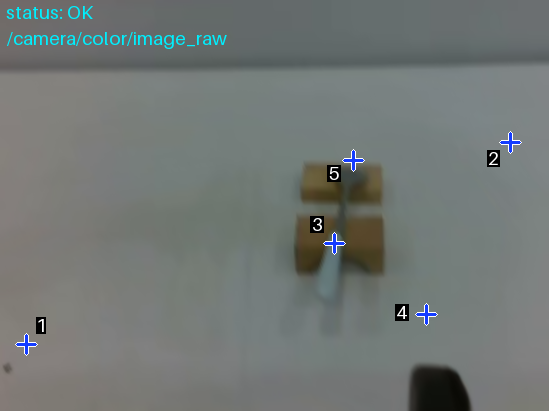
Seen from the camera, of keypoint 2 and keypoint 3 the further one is keypoint 2.
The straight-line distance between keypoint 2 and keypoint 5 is 13.1 cm.
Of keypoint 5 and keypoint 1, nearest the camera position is keypoint 1.
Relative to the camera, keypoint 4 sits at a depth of 48.4 cm.
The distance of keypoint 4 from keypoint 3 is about 7.6 cm.
